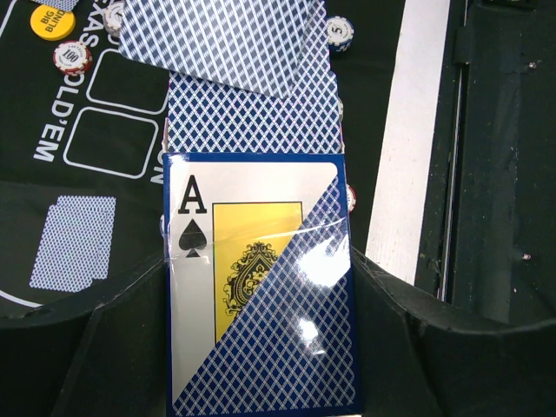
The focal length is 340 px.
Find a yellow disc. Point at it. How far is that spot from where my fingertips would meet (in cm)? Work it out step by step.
Where the fingertips would meet: at (264, 251), depth ~ 14.9 cm
Yellow disc: at (53, 23), depth ~ 40.5 cm
Ahead = object depth - fingertip depth = 40.5 - 14.9 = 25.6 cm
Right of the fingertips ~ -26.2 cm
Down from the fingertips ~ -24.3 cm
Distance = sqrt(ahead**2 + right**2 + down**2) = sqrt(25.6**2 + (-26.2)**2 + (-24.3)**2) = 44.0 cm
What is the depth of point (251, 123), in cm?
12.4
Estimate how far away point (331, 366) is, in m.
0.091
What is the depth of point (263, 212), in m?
0.118
